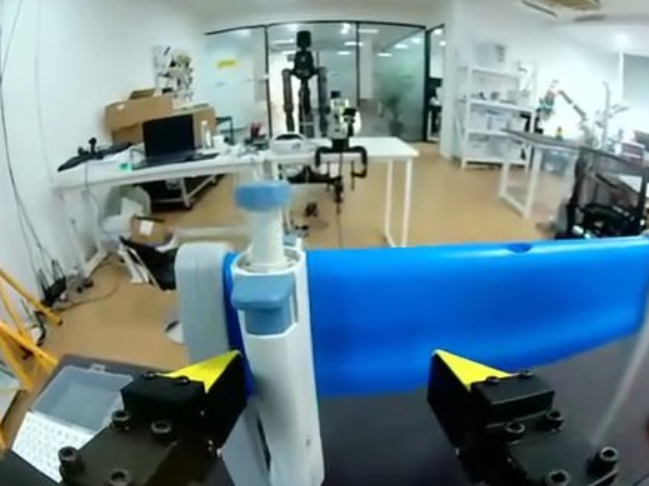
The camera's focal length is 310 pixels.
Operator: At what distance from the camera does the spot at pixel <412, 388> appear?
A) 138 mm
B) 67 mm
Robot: A) 138 mm
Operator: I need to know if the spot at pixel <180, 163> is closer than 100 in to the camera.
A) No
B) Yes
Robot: B) Yes
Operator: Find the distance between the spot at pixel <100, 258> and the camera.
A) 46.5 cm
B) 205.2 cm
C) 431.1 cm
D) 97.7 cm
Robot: B) 205.2 cm
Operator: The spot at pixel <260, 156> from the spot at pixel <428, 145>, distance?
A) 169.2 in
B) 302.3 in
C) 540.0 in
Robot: A) 169.2 in
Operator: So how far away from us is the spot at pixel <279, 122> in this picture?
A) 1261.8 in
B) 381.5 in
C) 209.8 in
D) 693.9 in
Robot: C) 209.8 in
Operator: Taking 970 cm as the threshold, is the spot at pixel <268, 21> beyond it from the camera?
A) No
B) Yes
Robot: A) No
